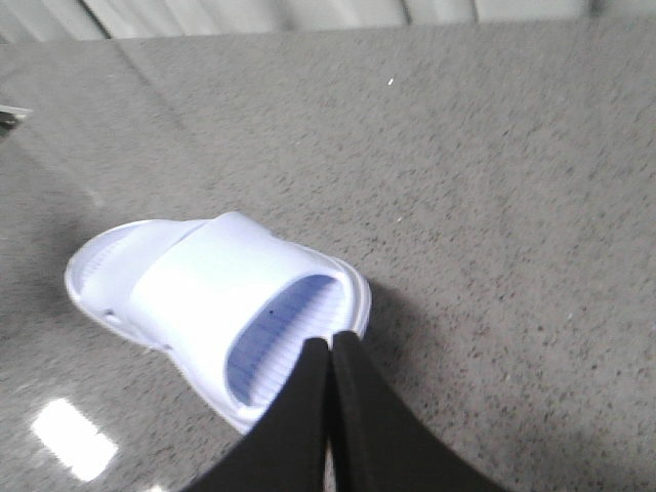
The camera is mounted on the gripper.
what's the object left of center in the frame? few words A white slipper
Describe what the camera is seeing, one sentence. A white open-toed slipper sits on a speckled grey-brown surface, with a dark gripper part poking in from the bottom edge.
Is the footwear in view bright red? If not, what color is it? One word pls White
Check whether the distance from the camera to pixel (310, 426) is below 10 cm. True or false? True.
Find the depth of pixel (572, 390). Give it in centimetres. 24.7 cm.
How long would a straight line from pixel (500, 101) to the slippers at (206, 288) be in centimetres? 27.1 cm.
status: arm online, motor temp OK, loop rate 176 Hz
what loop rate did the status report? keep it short 176 Hz
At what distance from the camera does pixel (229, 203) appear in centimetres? 45.3 cm.
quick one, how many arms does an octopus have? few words Eight arms
